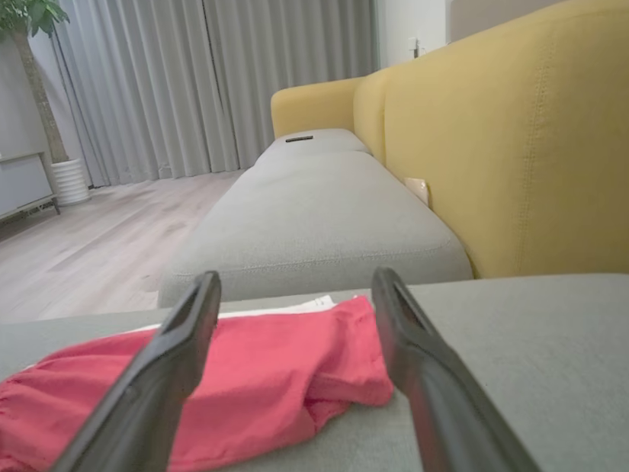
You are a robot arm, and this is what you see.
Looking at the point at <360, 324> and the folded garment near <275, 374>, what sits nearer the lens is the folded garment near <275, 374>.
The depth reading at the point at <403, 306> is 3.8 inches.
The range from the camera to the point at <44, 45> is 129.2 inches.
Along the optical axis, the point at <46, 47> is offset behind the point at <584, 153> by 109.8 inches.
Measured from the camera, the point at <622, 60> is 18.7 inches away.
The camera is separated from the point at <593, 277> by 17.7 inches.
